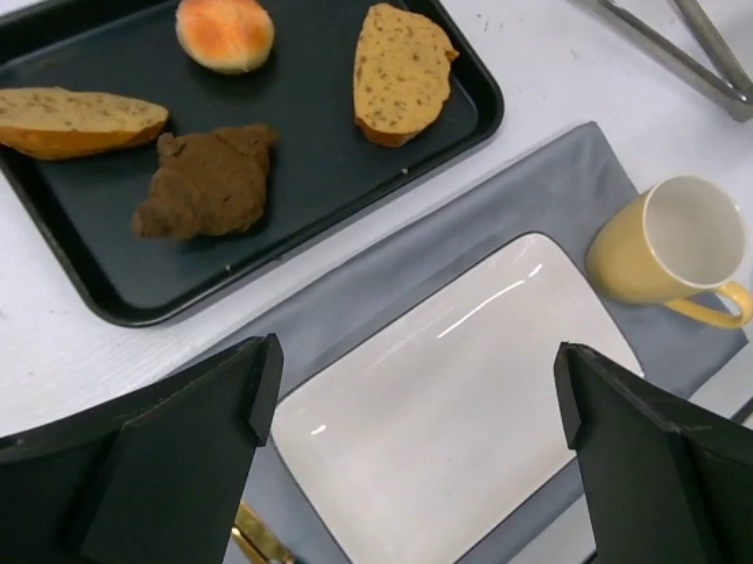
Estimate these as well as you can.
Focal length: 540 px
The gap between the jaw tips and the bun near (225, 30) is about 338 mm.
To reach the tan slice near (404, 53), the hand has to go left.
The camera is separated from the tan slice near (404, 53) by 422 mm.
